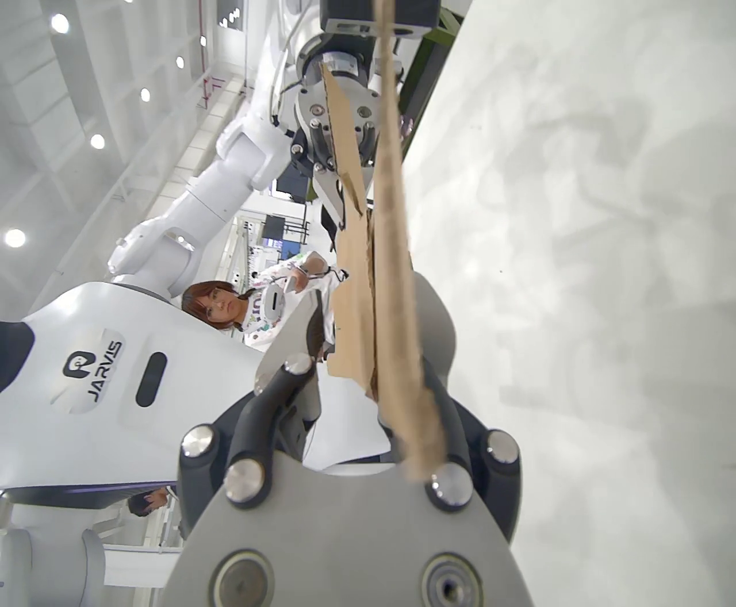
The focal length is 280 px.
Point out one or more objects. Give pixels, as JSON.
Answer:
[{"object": "carton", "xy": [390, 259]}]

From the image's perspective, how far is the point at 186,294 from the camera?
102.5 centimetres

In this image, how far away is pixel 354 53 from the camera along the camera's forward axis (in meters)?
0.225

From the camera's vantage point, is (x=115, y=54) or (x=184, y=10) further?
(x=184, y=10)

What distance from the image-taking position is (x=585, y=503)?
0.195 metres

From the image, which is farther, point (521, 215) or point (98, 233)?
point (98, 233)

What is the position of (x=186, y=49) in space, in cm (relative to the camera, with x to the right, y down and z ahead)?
(-353.1, -501.2, 522.9)

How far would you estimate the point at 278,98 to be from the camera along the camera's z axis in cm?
24.9

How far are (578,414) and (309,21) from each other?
0.403 metres

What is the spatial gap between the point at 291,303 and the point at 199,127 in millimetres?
7022

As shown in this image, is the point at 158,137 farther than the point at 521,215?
Yes

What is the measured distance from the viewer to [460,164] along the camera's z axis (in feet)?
1.374

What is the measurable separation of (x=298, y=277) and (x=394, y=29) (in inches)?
41.43

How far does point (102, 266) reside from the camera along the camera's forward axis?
4.474m

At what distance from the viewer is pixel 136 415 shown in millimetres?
315

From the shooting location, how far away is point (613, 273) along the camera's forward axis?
19.9 cm

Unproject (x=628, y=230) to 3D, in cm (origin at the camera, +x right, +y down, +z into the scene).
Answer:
(20.5, -4.6, 19.0)

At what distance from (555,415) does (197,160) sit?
24.114 feet
